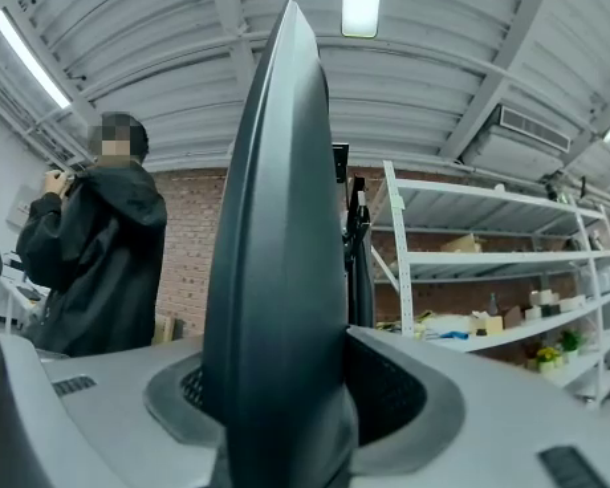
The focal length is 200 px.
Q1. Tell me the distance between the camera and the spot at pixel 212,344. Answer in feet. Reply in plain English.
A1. The spot at pixel 212,344 sits 0.2 feet from the camera.

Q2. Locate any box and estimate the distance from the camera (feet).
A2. 466,245, 3.5 feet

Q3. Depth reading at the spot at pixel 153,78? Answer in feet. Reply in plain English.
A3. The depth of the spot at pixel 153,78 is 4.0 feet.

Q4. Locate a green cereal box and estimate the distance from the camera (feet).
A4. The camera can't see the green cereal box from here.

